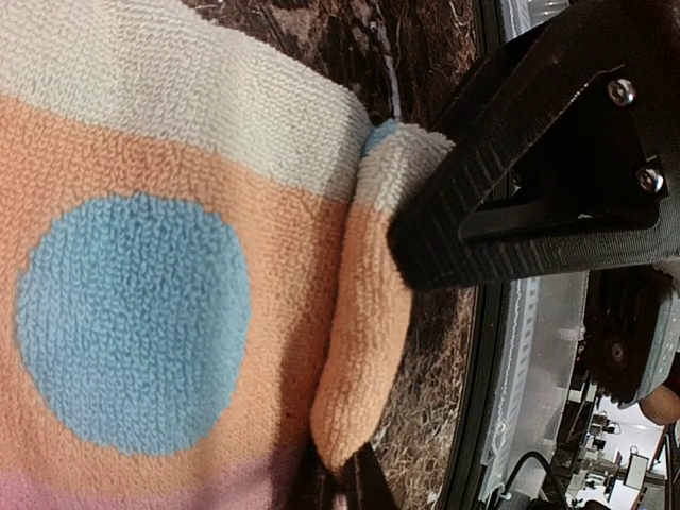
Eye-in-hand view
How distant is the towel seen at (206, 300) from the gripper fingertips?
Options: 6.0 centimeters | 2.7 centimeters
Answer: 6.0 centimeters
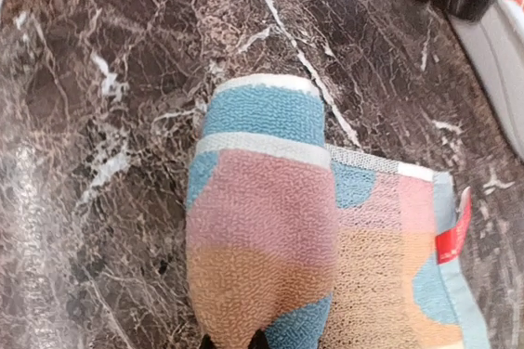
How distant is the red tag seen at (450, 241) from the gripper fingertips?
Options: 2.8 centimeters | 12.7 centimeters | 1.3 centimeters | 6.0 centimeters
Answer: 12.7 centimeters
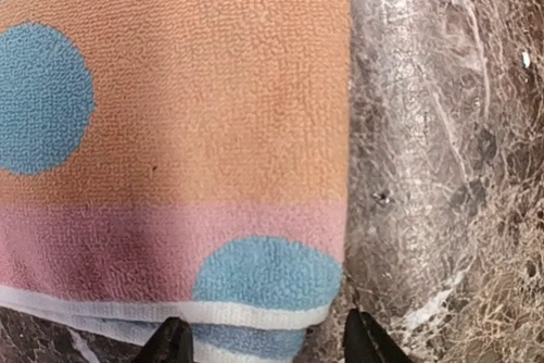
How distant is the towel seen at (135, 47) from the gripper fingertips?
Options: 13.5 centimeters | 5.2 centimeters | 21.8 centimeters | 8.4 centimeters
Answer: 8.4 centimeters
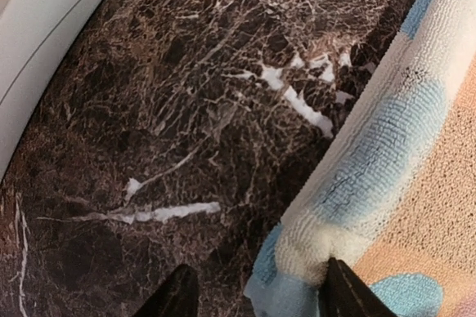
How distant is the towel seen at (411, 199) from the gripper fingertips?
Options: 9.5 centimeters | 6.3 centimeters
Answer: 6.3 centimeters
